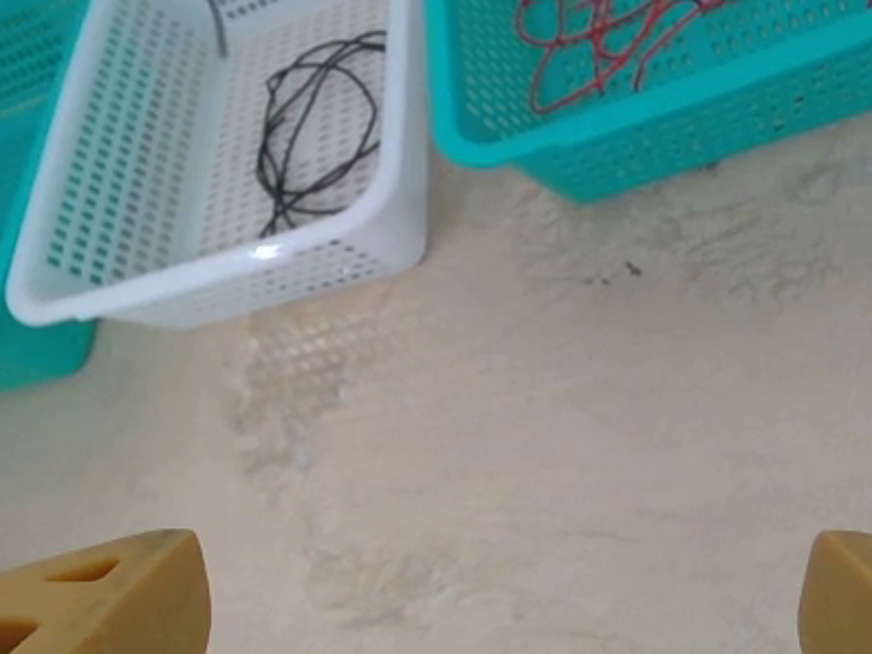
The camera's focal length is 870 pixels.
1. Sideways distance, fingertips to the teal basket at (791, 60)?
Right: 118mm
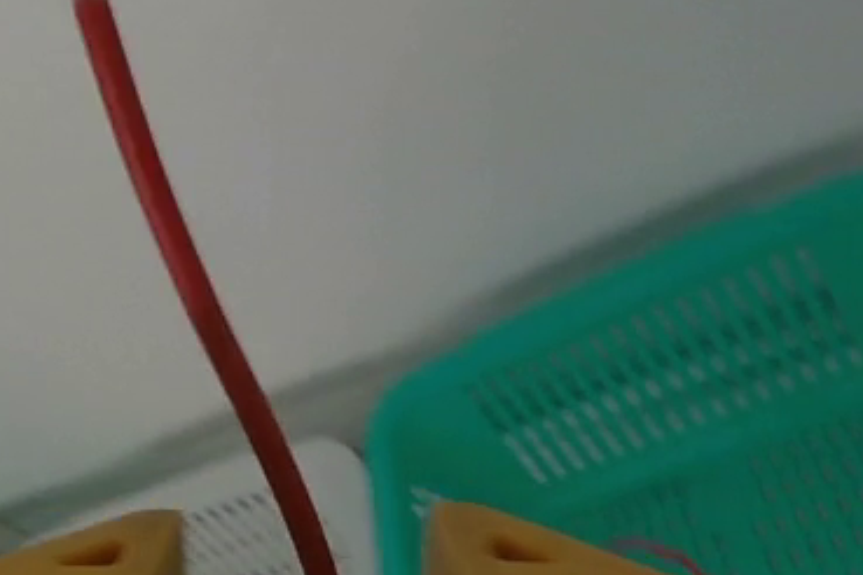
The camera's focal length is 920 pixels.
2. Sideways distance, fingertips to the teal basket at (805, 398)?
Right: 231mm
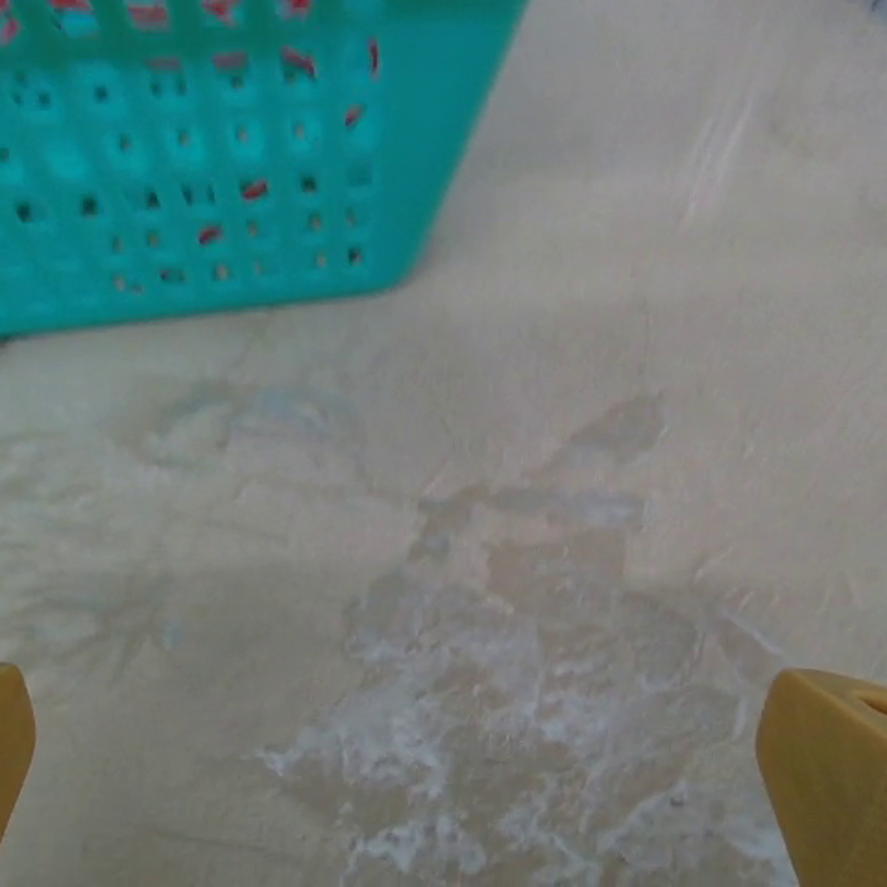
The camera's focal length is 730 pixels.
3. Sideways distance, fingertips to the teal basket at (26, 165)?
Left: 66mm
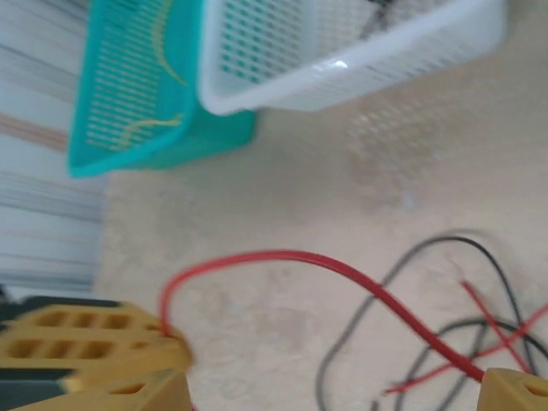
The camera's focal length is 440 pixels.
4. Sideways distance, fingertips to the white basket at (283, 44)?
Left: 53mm
